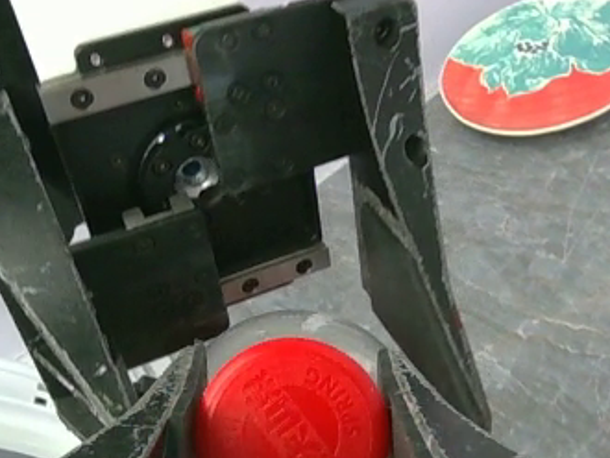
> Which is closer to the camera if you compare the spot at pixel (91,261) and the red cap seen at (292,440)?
The red cap seen at (292,440).
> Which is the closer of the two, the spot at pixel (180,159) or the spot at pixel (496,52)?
The spot at pixel (180,159).
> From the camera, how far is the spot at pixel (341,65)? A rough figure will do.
203 millimeters.
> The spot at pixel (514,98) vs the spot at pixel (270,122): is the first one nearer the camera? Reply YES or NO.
NO.
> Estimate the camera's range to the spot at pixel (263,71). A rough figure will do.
194 millimeters.
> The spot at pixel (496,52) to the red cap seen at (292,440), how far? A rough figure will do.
776 millimeters.
